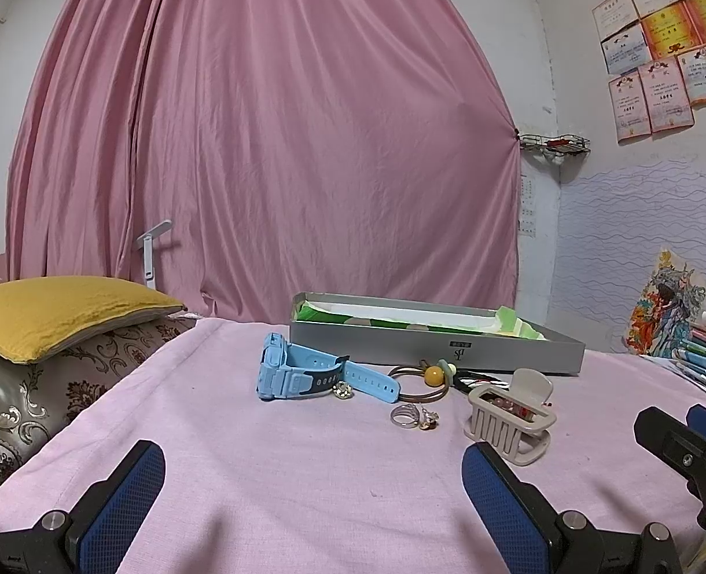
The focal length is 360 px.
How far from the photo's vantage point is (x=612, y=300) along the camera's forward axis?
41.03 inches

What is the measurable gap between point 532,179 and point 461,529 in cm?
157.2

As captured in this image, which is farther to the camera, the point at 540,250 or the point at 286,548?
the point at 540,250

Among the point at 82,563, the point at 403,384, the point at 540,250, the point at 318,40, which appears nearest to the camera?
the point at 82,563

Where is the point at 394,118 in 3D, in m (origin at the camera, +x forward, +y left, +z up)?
(1.285, -0.174, 0.665)

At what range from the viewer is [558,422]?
0.244 metres

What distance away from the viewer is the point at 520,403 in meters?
0.203

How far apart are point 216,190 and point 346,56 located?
2.533 feet

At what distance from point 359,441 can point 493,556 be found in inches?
4.32

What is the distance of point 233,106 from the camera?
1264mm

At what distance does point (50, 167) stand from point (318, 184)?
1328 mm

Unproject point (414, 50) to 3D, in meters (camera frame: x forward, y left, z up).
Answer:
(1.230, -0.276, 0.989)

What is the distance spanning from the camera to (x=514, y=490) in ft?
0.249

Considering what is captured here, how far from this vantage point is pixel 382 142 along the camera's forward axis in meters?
1.305

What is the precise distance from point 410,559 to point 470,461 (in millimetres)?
53

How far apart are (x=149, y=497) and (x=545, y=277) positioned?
1.643 m

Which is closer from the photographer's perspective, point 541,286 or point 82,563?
point 82,563

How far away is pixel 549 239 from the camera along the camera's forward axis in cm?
141.4

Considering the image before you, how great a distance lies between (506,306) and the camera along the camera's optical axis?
140.3 cm

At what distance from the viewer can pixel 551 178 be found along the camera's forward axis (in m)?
1.383

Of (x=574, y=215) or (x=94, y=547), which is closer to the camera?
(x=94, y=547)

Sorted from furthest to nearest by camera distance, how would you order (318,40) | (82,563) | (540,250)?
(540,250) > (318,40) > (82,563)

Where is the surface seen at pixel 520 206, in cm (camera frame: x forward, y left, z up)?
(139.2, -72.1, 36.5)
